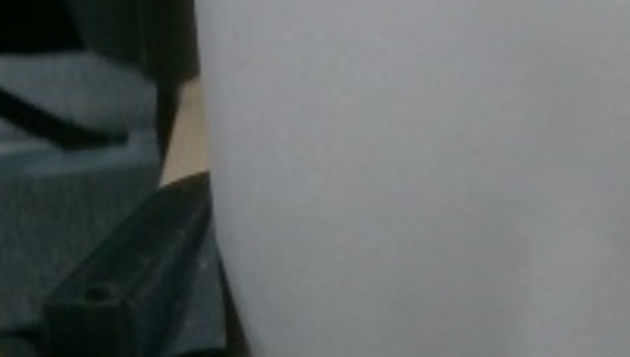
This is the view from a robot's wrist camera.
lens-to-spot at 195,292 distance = 7.7 cm
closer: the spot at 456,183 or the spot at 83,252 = the spot at 456,183
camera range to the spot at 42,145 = 135.8 cm
